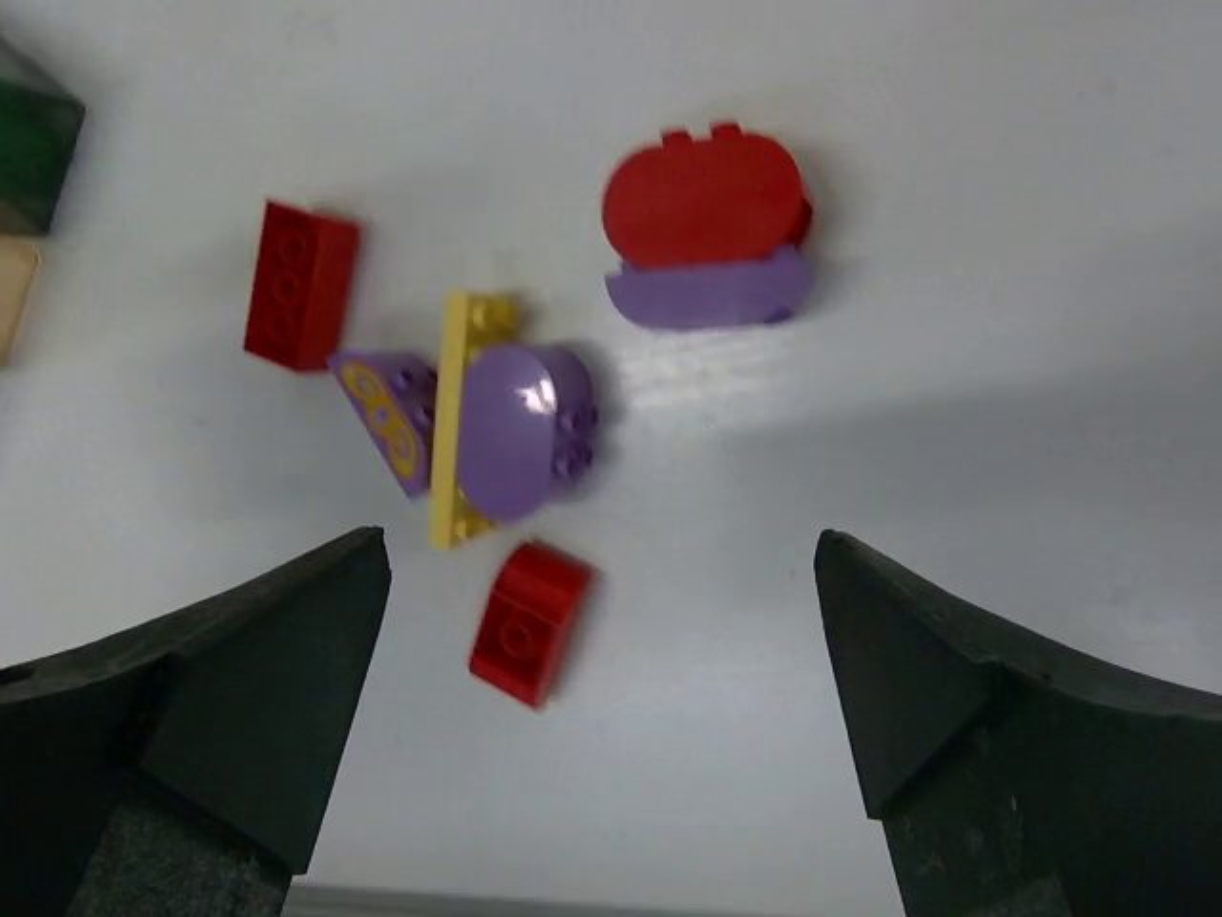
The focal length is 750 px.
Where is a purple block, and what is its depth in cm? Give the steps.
Location: (527, 421)
Edges: (526, 346), (526, 514)
Size in the image = 514 - 346 = 168 px
Real size ~ 5.9 cm
Depth = focal length * real size / size in the image = 750 * 5.9 / 168 = 26.3 cm
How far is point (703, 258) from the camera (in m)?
0.233
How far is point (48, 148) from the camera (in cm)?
34.9
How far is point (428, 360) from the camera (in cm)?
30.8
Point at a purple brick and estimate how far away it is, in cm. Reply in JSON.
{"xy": [388, 386], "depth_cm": 28.0}
